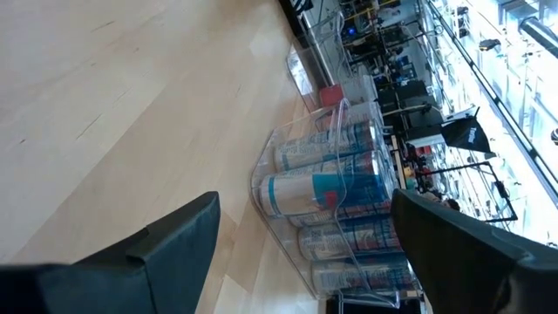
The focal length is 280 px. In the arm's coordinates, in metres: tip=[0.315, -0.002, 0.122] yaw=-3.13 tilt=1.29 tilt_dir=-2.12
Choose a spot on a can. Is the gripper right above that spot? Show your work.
Can: at (307, 151)
Going straight down, the gripper lands at: (96, 246)
Offset right in the picture ≈ 0.172 m
Offset up in the picture ≈ 0.152 m
Picture right, in the arm's axes = (cos(yaw), sin(yaw)) = (cos(-3.13), sin(-3.13)) = (-1.000, -0.012)
Picture up, in the arm's axes = (-sin(yaw), cos(yaw)) = (0.012, -1.000)
Move = offset right × picture right + offset up × picture up = 0.172 × (-1.000, -0.012) + 0.152 × (0.012, -1.000) = (-0.170, -0.154) m
New position = tip + move = (0.315, -0.002) + (-0.170, -0.154) = (0.145, -0.156) m
Distance to move = √((-0.170)² + (-0.154)²) = 0.229 m
Lined up (within 0.02 m)? 0.229 ≥ 0.02, so no
